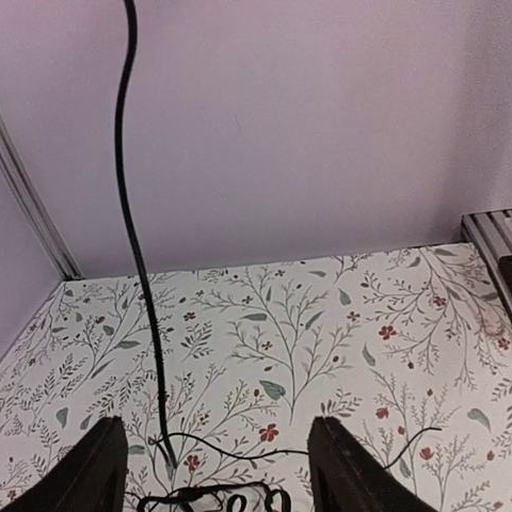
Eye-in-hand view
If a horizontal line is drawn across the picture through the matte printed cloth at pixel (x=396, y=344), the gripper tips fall below it.
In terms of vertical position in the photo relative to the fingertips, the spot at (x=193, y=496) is further down.
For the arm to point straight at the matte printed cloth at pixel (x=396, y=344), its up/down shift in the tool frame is 14 cm down.
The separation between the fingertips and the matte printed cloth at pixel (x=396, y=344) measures 31 cm.
